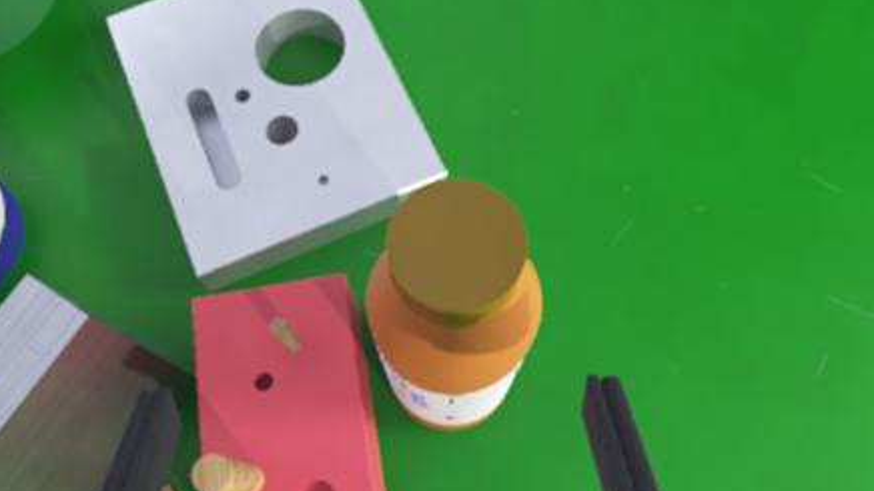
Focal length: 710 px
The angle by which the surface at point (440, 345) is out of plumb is 21 deg.
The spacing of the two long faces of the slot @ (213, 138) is 1 centimetre.
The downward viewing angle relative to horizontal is 69 deg.
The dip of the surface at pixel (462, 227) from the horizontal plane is 0 deg.
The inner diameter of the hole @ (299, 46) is 4 centimetres.
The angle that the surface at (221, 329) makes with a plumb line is 90 deg.
